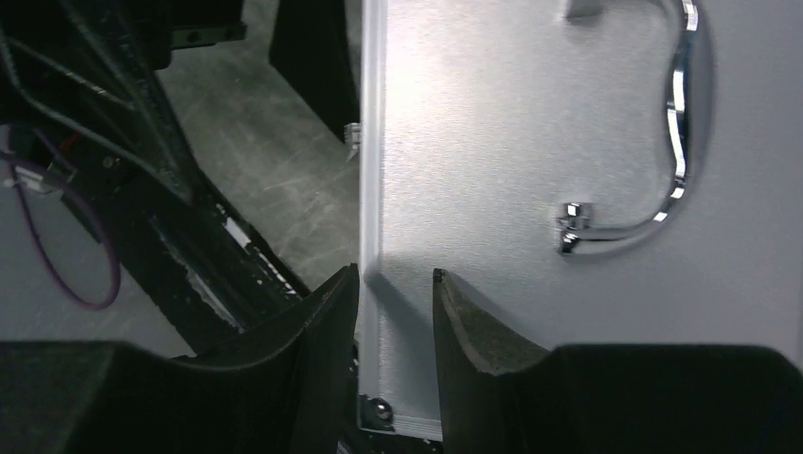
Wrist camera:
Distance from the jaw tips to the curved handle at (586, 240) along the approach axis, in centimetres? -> 0.7 cm.
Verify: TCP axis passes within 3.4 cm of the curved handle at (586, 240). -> No.
